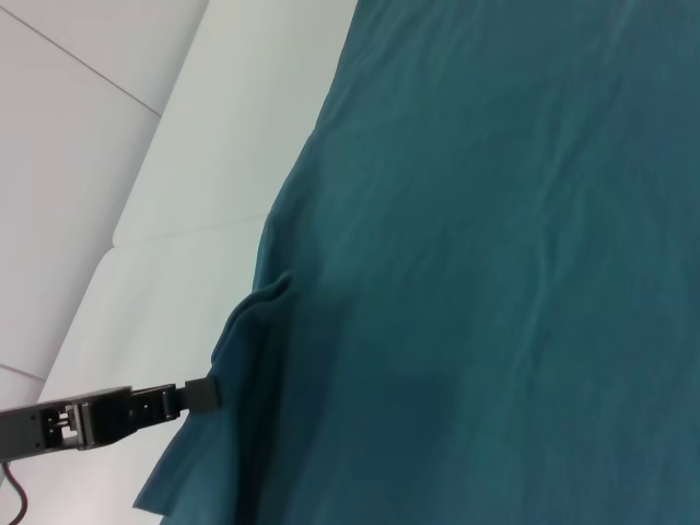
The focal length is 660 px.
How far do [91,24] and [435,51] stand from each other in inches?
21.66

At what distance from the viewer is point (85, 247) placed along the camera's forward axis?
2.766 ft

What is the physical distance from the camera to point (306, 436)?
437mm

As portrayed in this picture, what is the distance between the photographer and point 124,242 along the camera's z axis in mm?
808

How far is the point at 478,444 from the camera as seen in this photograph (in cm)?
34.7

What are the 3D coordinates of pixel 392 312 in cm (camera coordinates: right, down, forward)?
(2.3, 3.1, 43.4)

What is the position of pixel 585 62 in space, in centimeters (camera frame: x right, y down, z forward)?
(14.2, -12.5, 41.5)

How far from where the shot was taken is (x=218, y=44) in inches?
34.93

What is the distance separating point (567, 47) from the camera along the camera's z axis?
43.2 cm

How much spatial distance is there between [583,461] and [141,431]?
40.6 centimetres

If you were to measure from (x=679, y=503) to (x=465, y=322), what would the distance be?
149 millimetres

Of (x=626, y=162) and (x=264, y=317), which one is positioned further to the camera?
(x=264, y=317)

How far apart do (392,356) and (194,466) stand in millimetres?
150

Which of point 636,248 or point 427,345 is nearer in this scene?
point 636,248

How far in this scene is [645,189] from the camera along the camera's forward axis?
346 mm

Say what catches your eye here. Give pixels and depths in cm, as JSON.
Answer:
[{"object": "shirt", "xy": [492, 275], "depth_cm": 39.1}, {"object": "tabletop", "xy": [187, 224], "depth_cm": 70.7}]

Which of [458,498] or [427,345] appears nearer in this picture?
[458,498]

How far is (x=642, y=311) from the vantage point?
0.32m
